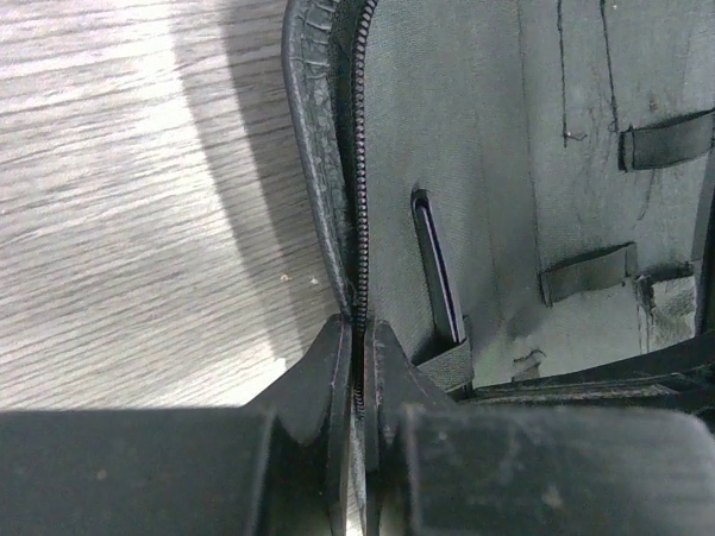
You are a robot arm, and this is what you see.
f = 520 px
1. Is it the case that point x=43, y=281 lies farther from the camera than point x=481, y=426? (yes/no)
Yes.
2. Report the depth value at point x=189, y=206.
Approx. 13.8cm.
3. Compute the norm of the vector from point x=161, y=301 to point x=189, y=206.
Approx. 2.7cm.
